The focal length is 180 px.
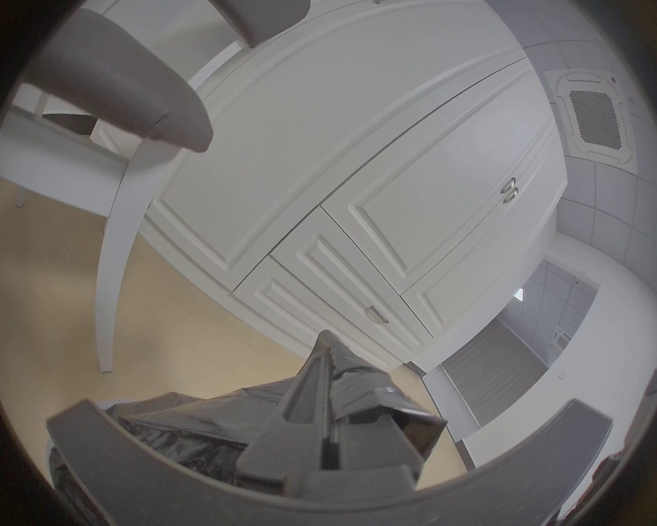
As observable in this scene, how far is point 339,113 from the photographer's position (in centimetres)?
33.5

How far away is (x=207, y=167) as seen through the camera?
1.138 feet

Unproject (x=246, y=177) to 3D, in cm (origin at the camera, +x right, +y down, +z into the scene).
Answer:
(-19.2, -20.4, 37.3)

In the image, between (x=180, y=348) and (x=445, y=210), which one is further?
(x=445, y=210)

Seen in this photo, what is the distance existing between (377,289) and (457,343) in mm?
2067

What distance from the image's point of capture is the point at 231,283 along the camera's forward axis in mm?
480

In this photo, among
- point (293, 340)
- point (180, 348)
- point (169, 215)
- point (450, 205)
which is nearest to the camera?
point (180, 348)

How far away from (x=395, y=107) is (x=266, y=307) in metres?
0.663

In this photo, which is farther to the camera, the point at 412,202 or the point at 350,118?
the point at 412,202

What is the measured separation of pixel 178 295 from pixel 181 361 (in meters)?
0.194

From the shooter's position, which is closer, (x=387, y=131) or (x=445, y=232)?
(x=387, y=131)

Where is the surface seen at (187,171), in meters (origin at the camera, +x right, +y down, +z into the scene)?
(-0.353, -0.232, 0.340)

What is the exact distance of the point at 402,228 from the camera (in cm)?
47.4

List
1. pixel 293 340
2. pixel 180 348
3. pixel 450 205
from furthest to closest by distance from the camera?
pixel 293 340 > pixel 450 205 > pixel 180 348

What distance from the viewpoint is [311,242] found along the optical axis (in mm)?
458

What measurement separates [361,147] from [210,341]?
2.069 feet

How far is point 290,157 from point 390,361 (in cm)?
87.0

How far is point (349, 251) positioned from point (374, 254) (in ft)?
0.242

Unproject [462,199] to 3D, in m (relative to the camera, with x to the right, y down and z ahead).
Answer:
(0.422, -0.203, 0.455)

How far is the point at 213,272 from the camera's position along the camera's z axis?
1.505 feet

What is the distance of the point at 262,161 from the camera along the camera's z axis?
363 millimetres

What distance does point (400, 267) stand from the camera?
0.526 m

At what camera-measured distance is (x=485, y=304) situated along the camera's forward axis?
152.3 centimetres
